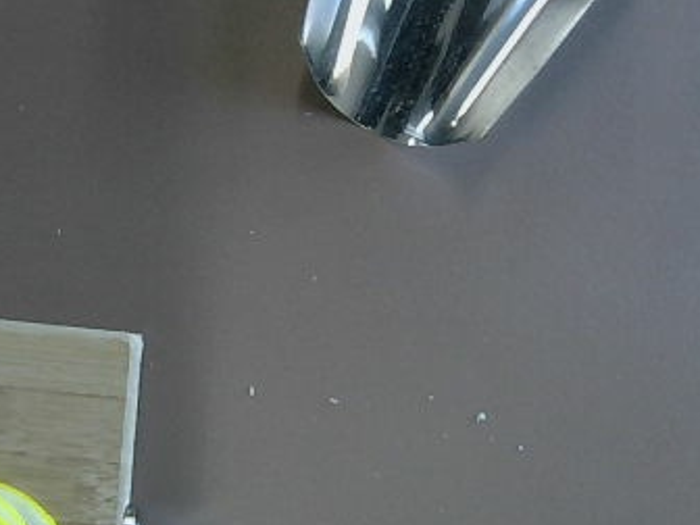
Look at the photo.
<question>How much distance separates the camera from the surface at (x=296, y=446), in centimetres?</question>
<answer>34 cm.</answer>
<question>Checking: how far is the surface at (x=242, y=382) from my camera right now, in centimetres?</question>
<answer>34 cm.</answer>
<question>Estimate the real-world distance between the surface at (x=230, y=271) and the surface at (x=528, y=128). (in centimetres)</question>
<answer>11 cm.</answer>
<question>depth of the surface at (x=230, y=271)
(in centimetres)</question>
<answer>33 cm.</answer>
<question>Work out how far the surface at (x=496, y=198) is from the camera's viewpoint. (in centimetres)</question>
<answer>34 cm.</answer>
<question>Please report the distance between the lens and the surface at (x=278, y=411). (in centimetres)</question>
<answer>34 cm.</answer>
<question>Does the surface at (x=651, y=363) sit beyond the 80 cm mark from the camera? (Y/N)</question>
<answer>N.</answer>
